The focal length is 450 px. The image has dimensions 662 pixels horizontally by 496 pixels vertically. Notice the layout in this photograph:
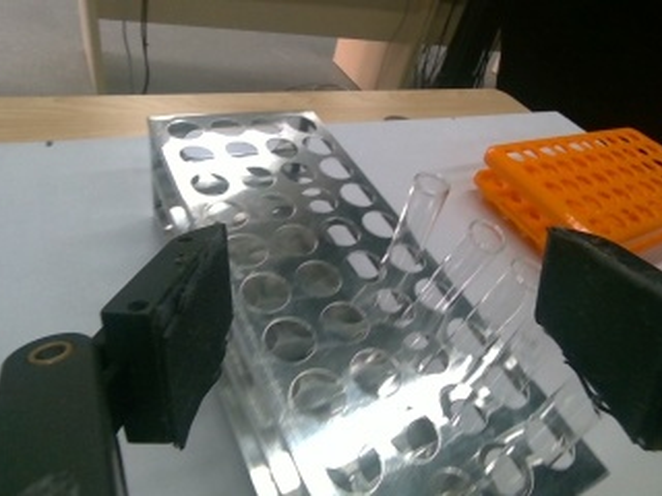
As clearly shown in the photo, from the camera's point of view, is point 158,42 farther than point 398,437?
Yes

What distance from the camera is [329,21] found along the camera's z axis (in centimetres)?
159.0

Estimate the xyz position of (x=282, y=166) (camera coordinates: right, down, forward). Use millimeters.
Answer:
(-26, -43, 239)

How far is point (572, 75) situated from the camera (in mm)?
1224

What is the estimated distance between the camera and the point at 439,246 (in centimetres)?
33.9

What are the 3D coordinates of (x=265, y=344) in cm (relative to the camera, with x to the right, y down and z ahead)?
(-2.3, 3.4, 15.9)

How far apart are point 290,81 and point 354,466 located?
2146mm

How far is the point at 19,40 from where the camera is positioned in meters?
1.786

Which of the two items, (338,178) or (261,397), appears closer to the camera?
(261,397)

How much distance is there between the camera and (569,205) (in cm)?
34.0

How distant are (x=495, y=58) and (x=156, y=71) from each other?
1.344m

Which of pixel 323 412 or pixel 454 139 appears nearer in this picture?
pixel 323 412

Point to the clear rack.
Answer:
(315, 300)

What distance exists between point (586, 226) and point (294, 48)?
7.752 ft

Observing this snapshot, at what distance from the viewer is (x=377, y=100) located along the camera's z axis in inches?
21.69

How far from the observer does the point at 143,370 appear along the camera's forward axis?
6.8cm

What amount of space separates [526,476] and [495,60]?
1.607m

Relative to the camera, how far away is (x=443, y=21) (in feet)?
5.733
